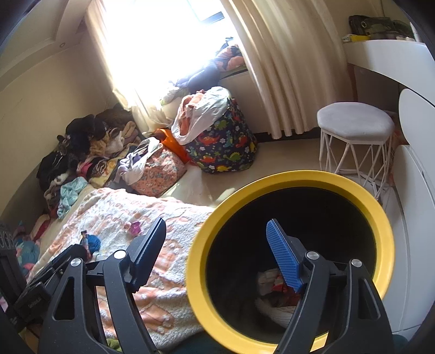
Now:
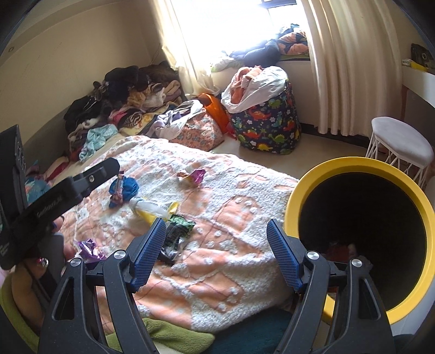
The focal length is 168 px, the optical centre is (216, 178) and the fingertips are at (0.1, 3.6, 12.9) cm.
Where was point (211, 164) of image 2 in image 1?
[148, 213]
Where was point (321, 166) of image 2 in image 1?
[231, 197]
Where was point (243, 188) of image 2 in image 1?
[169, 232]
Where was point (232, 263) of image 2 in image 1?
[159, 297]
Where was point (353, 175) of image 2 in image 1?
[276, 193]
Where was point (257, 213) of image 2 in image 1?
[179, 253]
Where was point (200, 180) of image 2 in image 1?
[137, 231]
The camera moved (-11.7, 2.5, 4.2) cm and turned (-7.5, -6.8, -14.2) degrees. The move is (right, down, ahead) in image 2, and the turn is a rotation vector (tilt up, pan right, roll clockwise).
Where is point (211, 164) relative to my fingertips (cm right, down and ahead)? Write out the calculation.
Same point in image 1: (148, 213)
Lens distortion: too large to triangulate
Depth ≈ 34.9 cm
Right of the camera = (x - centre x) × depth / focal length = (211 - 216) × 34.9 / 168 = -1.0 cm
Down from the camera = (y - centre y) × depth / focal length = (164 - 178) × 34.9 / 168 = -2.9 cm
Offset = (right, down, depth) - fingertips = (-1.0, -2.9, 34.9) - (0.1, 3.6, 12.9) = (-1.1, -6.5, 22.0) cm
Between the fingers? no
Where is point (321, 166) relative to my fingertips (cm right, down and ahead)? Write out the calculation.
Same point in image 1: (231, 197)
Lens distortion: too large to triangulate
Depth ≈ 23.1 cm
Right of the camera ≈ 16.9 cm
Down from the camera ≈ -2.0 cm
Offset = (right, down, depth) - fingertips = (16.9, -2.0, 23.1) - (0.1, 3.6, 12.9) = (16.8, -5.6, 10.2) cm
Between the fingers? no
